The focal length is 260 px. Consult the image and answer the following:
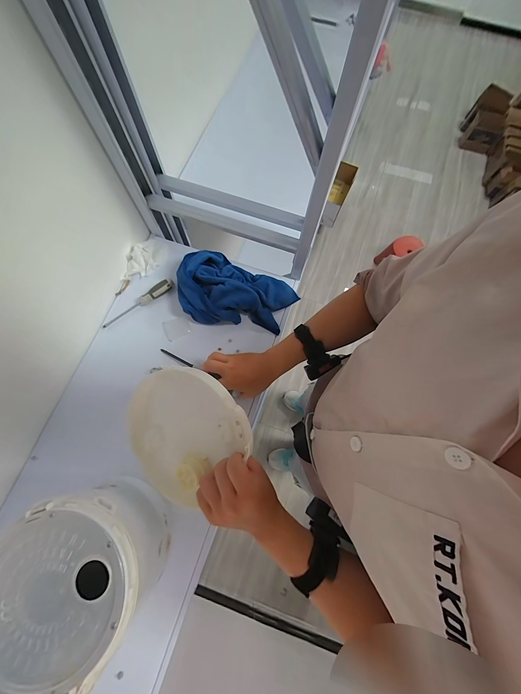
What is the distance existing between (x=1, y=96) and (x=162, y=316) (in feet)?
1.323

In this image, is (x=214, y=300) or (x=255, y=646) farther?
(x=255, y=646)

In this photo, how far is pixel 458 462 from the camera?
0.594 ft

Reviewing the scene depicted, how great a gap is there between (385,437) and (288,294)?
0.440 meters

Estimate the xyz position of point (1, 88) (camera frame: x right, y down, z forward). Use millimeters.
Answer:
(-368, -368, 371)

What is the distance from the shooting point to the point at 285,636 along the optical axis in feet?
3.830

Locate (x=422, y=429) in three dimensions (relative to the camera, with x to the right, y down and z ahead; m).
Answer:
(0.131, 0.067, 0.211)

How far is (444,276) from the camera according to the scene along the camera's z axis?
0.244 m

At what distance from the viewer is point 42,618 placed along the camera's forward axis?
0.313 m

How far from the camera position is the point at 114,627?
0.304 metres

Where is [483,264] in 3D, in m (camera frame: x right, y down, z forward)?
(0.190, -0.070, 0.222)

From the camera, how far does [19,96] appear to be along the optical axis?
38.3 centimetres

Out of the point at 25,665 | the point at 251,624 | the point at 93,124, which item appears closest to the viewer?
the point at 25,665

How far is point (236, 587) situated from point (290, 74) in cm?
180.9

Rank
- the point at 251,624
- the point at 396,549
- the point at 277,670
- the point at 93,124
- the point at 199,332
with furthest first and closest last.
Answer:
the point at 251,624 → the point at 277,670 → the point at 199,332 → the point at 93,124 → the point at 396,549

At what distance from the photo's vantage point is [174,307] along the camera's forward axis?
62.6cm

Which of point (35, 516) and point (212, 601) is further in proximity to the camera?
point (212, 601)

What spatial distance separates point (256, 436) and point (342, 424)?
119.8 centimetres

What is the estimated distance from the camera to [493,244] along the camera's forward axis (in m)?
0.215

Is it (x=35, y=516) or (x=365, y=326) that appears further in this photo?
(x=365, y=326)

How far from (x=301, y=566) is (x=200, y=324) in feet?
1.564

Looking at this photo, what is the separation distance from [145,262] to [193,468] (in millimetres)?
505

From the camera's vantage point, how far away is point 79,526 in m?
0.333
